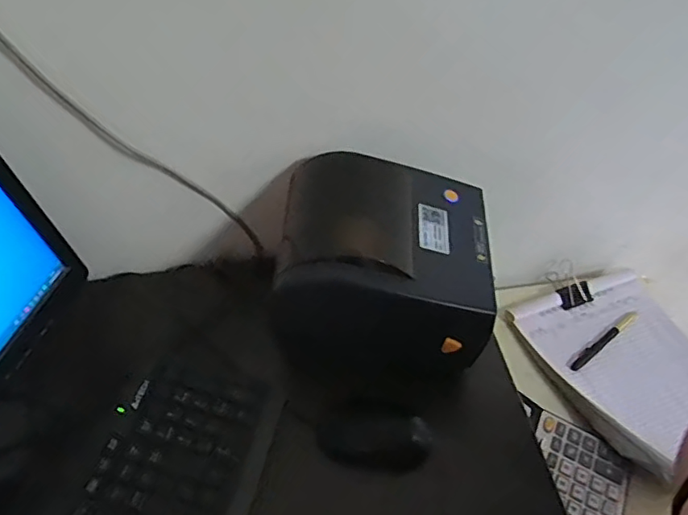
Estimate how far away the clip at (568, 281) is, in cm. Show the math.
Edges: (554, 260), (580, 305)
Actual size parallel to the image plane ~ 7.8 cm
Size in pixels = sqrt((580 - 554)**2 + (305 - 260)**2) = 52 px
Focal length ~ 570 px
Distance from the camera = focal length * actual size / size in pixels = 570 * 7.8 / 52 = 85.5 cm
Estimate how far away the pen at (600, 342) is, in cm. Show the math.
Edges: (570, 369), (634, 312)
Actual size parallel to the image plane ~ 12.1 cm
Size in pixels = sqrt((634 - 570)**2 + (369 - 312)**2) = 86 px
Distance from the camera = focal length * actual size / size in pixels = 570 * 12.1 / 86 = 80.2 cm
